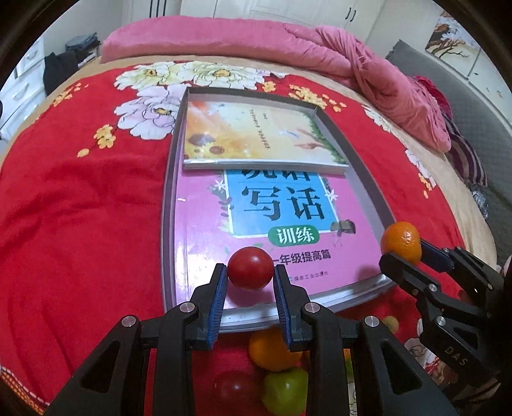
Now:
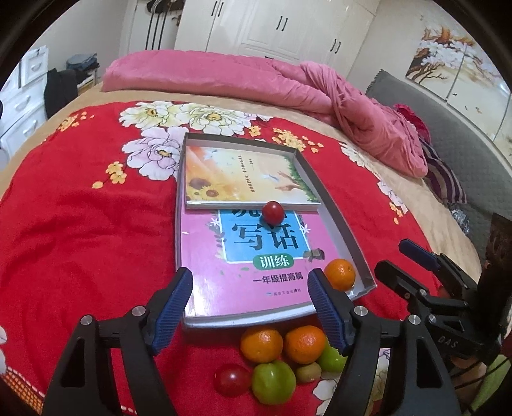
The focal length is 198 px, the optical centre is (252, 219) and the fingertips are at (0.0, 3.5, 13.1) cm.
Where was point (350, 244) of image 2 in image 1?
[384, 216]
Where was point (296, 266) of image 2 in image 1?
[322, 242]
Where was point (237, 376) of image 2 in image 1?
[242, 386]
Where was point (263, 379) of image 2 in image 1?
[275, 391]
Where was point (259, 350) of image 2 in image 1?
[271, 355]
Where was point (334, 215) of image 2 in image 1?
[365, 181]
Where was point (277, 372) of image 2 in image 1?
[293, 382]
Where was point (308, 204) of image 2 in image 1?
[334, 165]
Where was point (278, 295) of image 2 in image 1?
[301, 280]
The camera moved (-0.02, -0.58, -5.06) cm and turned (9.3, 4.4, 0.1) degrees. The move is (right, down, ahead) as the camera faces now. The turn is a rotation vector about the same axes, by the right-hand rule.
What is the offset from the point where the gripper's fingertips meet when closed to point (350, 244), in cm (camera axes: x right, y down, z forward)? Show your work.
Match in image 1: (384, 216)
Lens distortion: too large to triangulate
Estimated depth ~ 25.3 cm
Right of the camera ~ 13.9 cm
Down from the camera ~ 3.5 cm
Offset = (right, down, depth) - fingertips = (13.9, 3.5, 25.3) - (0.0, 3.5, 13.1) = (13.9, 0.0, 12.2) cm
Is that point where the fingertips would close? no
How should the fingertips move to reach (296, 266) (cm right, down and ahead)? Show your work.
Match in image 1: (322, 242)
Lens distortion: too large to triangulate
Estimated depth ~ 22.8 cm
Right of the camera ~ 5.3 cm
Down from the camera ~ 5.6 cm
Offset = (right, down, depth) - fingertips = (5.3, 5.6, 22.8) - (0.0, 3.5, 13.1) = (5.3, 2.1, 9.7) cm
Is that point where the fingertips would close? no
